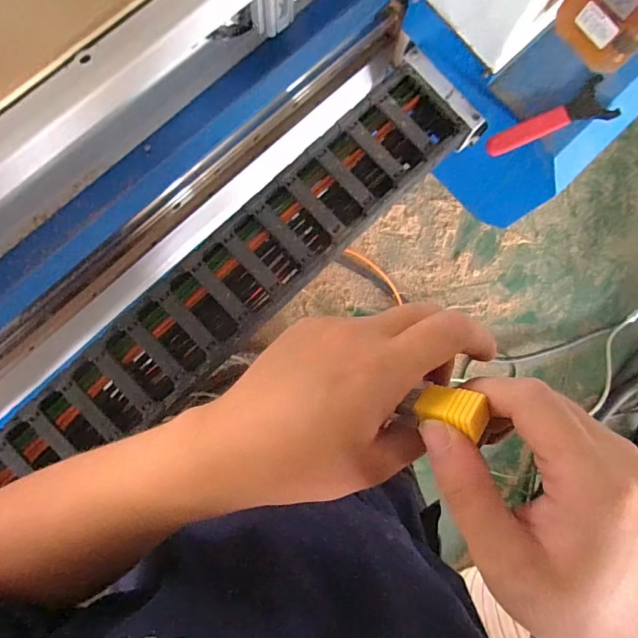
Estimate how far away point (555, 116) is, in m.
0.646
